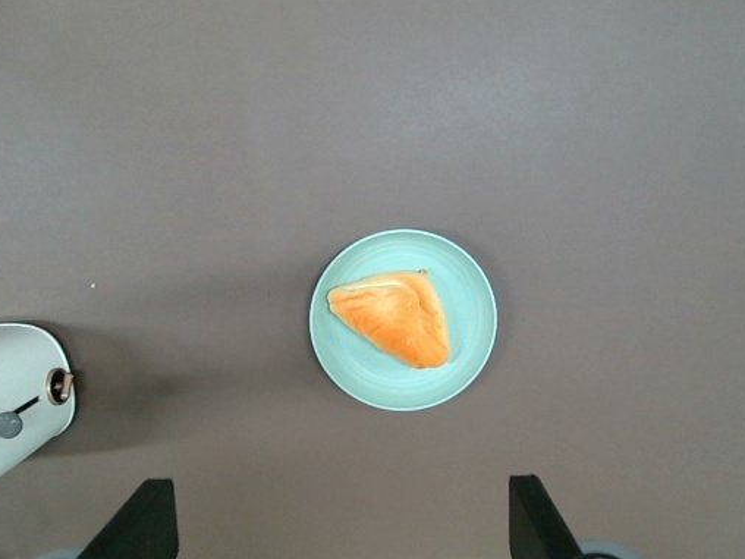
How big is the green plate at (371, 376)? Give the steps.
Physical size ≈ 20.0 cm
Opposite edges: (310, 319), (496, 319)
Apparent size = 496 − 310 = 186 px
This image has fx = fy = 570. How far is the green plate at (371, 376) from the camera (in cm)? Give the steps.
Distance from the camera = focal length × physical size / apparent size = 570 × 20.0 / 186 = 61.3 cm
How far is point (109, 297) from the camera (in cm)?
62.2
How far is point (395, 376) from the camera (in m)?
0.63
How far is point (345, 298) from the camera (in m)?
0.59
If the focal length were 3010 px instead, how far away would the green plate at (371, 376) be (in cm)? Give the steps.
Distance from the camera = focal length × physical size / apparent size = 3010 × 20.0 / 186 = 323.7 cm
